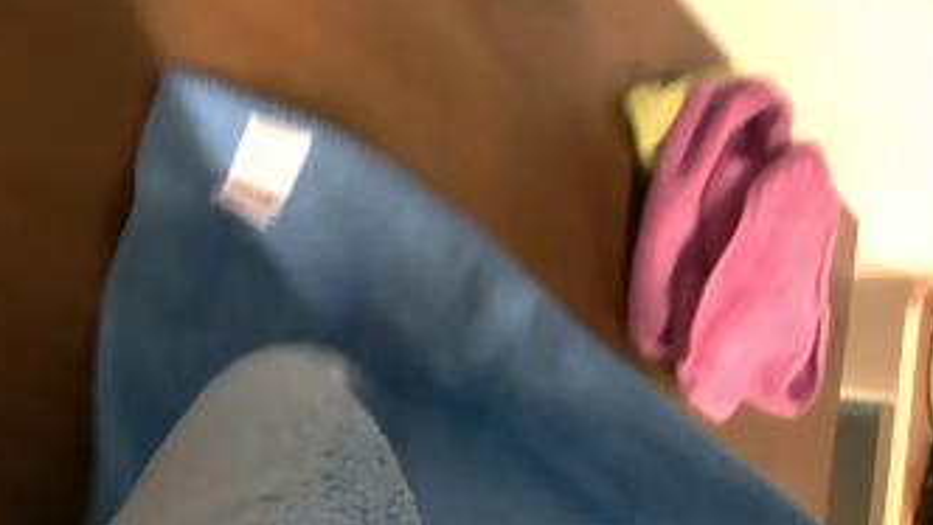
The estimate for the length of the cloth seen at (729, 315) is 8.2 inches.
Ranking the white label seen at (271, 147) and the cloth seen at (729, 315) by depth, the farther comes out as the cloth.
